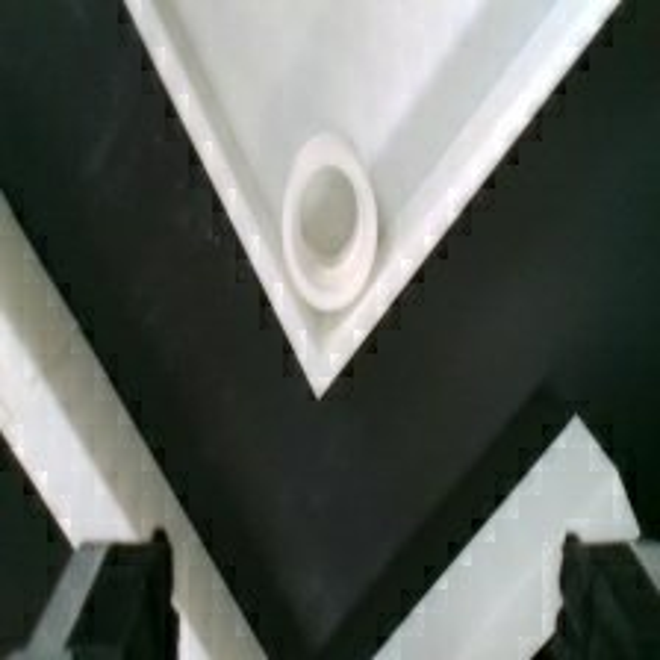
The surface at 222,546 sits 20.7 cm from the camera.
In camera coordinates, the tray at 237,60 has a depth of 17.1 cm.
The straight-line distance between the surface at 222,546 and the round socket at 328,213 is 9.7 cm.
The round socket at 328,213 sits 18.1 cm from the camera.
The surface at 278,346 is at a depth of 19.3 cm.
